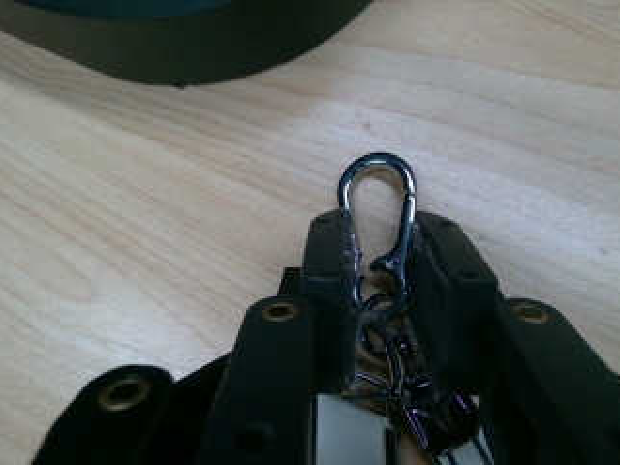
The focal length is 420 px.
I want to know how far the spot at (78,186) is from the camera.
Approximately 13.3 centimetres.

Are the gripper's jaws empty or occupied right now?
Occupied

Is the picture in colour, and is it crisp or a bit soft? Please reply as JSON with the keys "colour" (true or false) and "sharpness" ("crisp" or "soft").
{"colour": true, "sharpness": "soft"}

Checking: how far is the carabiner clip at pixel (376,185) from my camera right now?
11.9 centimetres.

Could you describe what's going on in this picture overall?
A black gripper has a shiny metal clip between its jaws, with metal rings and other dark, glossy pieces attached below it. Underneath is a pale surface with a wood grain, and part of a dark, curved object with a bluish inside shows at the top left.

Measure how far the carabiner clip at pixel (376,185) and the spot at (78,186) are from each other.
It's about 9.0 centimetres.

